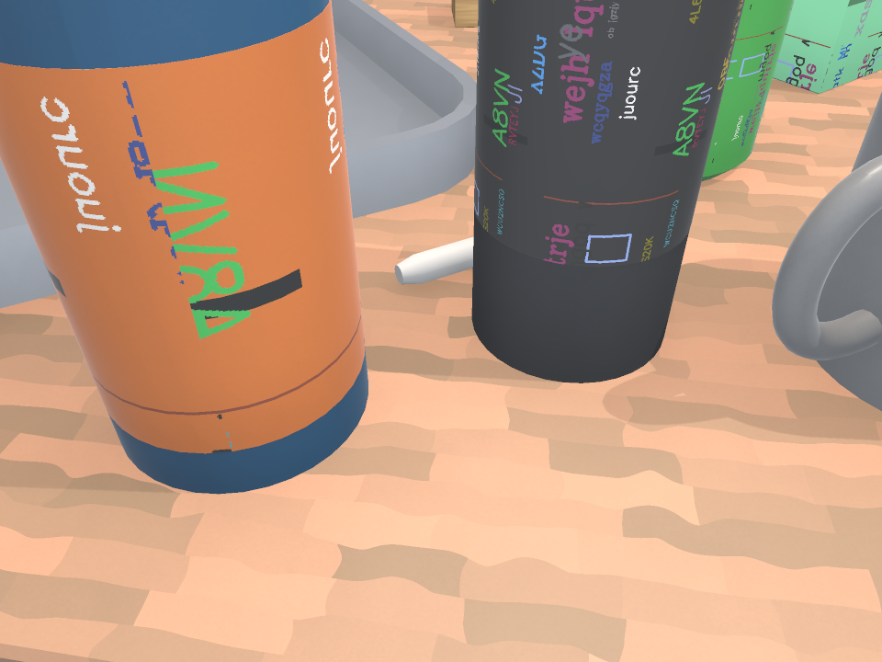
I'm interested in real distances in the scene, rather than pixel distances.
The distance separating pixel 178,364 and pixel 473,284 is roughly 3.8 inches.
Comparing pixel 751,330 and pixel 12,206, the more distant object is pixel 12,206.
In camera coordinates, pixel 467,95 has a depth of 11.9 inches.
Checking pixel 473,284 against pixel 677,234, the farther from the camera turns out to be pixel 473,284.
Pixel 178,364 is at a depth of 6.0 inches.
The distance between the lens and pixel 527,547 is 6.6 inches.
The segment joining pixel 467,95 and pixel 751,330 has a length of 5.9 inches.
